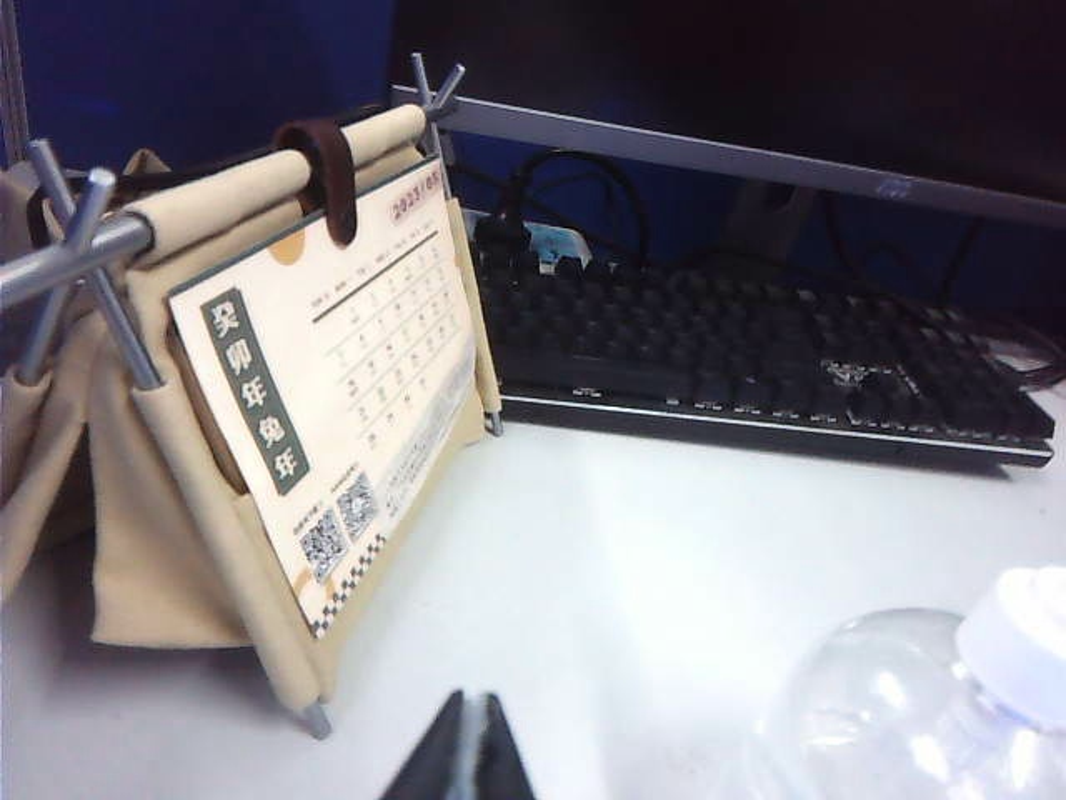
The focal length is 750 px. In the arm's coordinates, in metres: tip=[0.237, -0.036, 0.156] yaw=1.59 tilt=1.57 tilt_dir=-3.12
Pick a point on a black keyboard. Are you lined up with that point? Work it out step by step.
Black keyboard: at (693, 357)
Where the gripper would land if lowered straight down: below the image
Gap right in the image ≈ 0.110 m
Gap up in the image ≈ 0.332 m
Image right, in the arm's axes = (cos(yaw), sin(yaw)) = (cos(1.59), sin(1.59)) = (-0.019, 1.000)
Image up, in the arm's axes = (-sin(yaw), cos(yaw)) = (-1.000, -0.019)
Move = gap right * image right + gap up * image up = 0.110 * (-0.019, 1.000) + 0.332 * (-1.000, -0.019) = (-0.334, 0.104) m
Goal = tip + move = (0.237, -0.036) + (-0.334, 0.104) = (-0.097, 0.068) m
Length of the move = sqrt((-0.334)^2 + 0.104^2) = 0.350 m
Lined up (within 0.02 m)? 0.350 >= 0.02, so no
